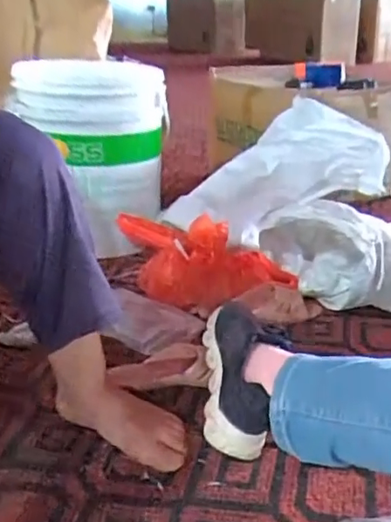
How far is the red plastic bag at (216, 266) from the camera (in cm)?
105.3
